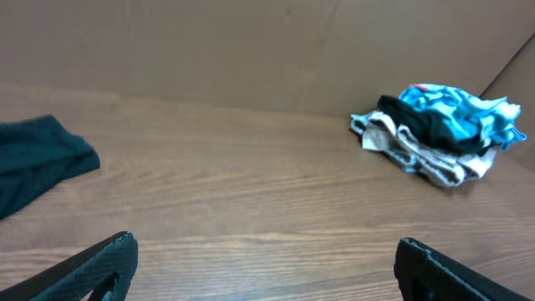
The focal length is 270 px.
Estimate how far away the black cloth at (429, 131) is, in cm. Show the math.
Physical span ~ 7.3 cm
Edges: (423, 144), (438, 113)
Span in pixels = sqrt((438 - 423)**2 + (144 - 113)**2) = 34 px
Depth = focal length * physical span / span in pixels = 270 * 7.3 / 34 = 58.0 cm
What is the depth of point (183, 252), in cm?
30.4
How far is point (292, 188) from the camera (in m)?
0.449
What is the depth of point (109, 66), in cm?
52.1
